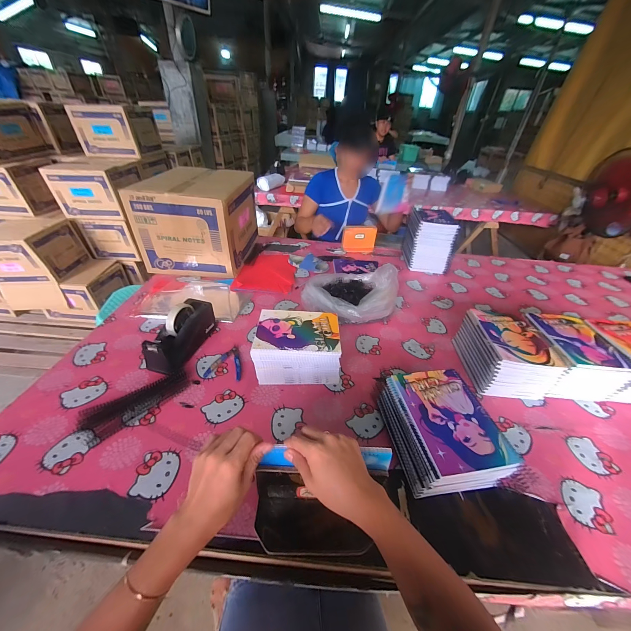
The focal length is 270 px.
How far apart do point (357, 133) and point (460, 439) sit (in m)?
1.342

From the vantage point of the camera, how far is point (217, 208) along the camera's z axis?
85.8cm

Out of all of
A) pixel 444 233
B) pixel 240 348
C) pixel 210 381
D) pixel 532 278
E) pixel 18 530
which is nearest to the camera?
pixel 18 530

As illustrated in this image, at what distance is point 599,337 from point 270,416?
2.913ft

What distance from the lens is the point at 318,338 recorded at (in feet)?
2.058

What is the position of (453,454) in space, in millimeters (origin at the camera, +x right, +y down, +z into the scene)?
(227, 229, 437)

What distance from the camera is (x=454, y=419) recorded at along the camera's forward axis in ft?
1.600

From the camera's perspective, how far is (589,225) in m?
1.909

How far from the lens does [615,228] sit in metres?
1.804

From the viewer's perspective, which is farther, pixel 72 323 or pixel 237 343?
pixel 72 323

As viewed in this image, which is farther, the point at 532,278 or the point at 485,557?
the point at 532,278

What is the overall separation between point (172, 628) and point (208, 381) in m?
0.988

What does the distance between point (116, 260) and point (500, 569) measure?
257.7 centimetres

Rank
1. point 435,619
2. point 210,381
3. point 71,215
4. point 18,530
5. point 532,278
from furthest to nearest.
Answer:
point 71,215
point 532,278
point 210,381
point 18,530
point 435,619

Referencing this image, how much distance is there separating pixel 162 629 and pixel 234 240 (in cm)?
138.6

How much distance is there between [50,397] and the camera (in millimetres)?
594

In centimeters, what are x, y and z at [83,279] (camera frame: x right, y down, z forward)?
(-161.0, -24.7, 184.7)

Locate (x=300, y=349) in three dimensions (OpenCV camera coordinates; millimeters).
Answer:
(-33, 75, 591)

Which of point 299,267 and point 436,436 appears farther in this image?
point 299,267

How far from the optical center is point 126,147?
2.058m

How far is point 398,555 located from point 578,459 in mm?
534

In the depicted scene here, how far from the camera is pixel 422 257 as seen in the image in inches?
45.69

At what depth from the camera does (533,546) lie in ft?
1.450
